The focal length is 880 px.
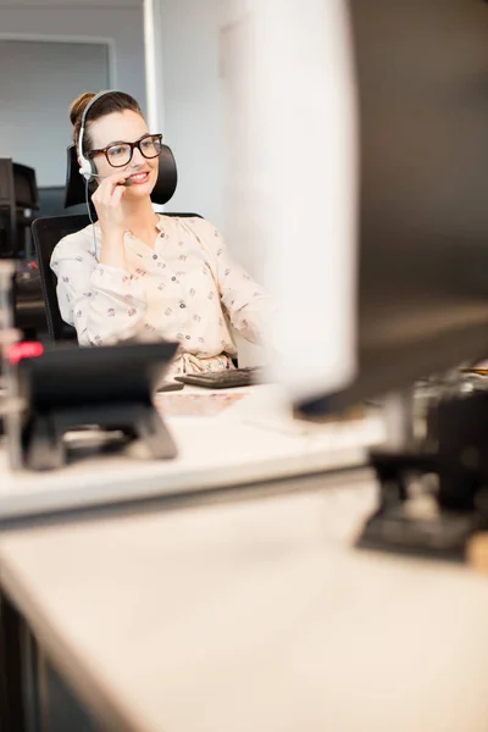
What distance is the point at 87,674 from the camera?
51cm

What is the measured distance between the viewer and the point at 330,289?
0.50 meters

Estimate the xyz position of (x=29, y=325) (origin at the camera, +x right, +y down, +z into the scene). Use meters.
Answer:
(-0.92, -0.17, 3.75)

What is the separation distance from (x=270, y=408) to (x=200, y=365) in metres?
0.77

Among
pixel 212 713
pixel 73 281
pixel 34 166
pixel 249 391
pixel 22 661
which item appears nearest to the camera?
pixel 212 713

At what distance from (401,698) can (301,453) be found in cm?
49

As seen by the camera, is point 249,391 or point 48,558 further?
point 249,391

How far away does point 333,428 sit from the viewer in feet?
3.50

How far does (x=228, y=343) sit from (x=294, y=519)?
53.1 inches

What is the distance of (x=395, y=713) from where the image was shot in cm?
46

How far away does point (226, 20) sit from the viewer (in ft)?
1.77

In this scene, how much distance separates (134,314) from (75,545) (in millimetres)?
1110

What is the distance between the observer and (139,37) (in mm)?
6180

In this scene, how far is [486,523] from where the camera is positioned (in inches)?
26.8

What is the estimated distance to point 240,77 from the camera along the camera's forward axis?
49cm

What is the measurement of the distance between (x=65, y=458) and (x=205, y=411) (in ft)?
1.10

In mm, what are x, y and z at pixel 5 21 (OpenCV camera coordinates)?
(-1648, -2382, 6066)

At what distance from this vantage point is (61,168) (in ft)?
21.0

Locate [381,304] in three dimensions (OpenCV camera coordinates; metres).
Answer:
(0.09, -0.04, 0.56)

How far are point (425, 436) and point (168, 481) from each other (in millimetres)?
259

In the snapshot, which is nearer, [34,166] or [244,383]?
[244,383]

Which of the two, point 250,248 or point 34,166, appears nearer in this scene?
point 250,248

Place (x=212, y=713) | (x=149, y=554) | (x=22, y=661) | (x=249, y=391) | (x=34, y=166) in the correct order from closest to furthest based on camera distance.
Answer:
(x=212, y=713)
(x=149, y=554)
(x=22, y=661)
(x=249, y=391)
(x=34, y=166)
